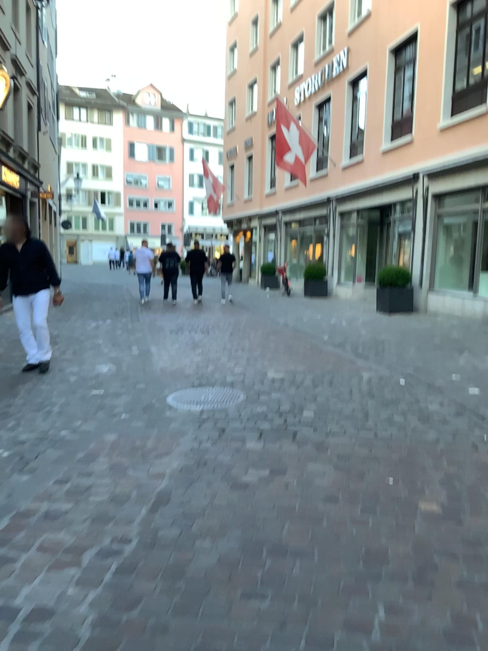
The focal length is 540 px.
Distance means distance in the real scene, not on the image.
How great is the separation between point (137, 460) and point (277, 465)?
865 mm

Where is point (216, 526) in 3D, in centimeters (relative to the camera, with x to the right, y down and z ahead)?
(-13, 97, 252)

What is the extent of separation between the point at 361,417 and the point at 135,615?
9.54 ft

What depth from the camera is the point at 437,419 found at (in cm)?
441

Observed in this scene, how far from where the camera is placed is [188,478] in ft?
10.1

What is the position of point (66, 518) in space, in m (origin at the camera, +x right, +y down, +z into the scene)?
(-0.84, 0.96, 2.59)

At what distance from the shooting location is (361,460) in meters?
3.44

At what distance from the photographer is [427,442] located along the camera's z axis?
3836 millimetres

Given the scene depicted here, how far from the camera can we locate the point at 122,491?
291 centimetres

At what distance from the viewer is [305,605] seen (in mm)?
1948

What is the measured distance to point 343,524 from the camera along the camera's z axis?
257 centimetres

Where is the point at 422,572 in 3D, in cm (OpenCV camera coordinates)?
(72, 102, 219)

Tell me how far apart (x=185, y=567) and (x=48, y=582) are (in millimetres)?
523

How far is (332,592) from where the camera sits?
2.03 m

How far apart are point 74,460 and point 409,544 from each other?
202 cm

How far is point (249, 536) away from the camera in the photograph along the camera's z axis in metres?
2.43
